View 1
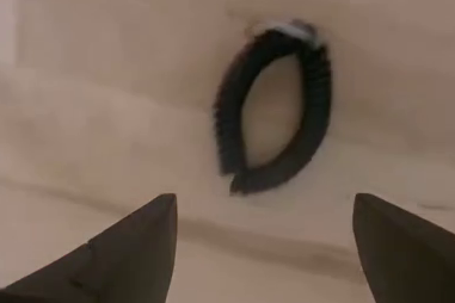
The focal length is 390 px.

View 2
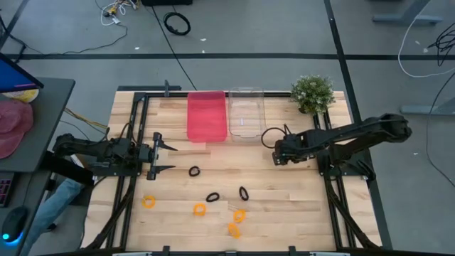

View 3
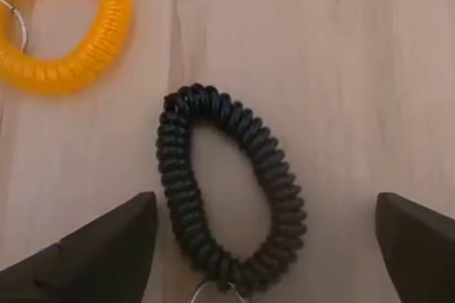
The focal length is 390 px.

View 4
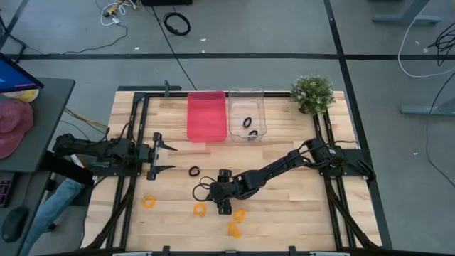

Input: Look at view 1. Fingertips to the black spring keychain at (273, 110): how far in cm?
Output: 5.6 cm.
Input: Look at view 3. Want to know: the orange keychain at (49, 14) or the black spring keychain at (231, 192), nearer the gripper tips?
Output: The black spring keychain.
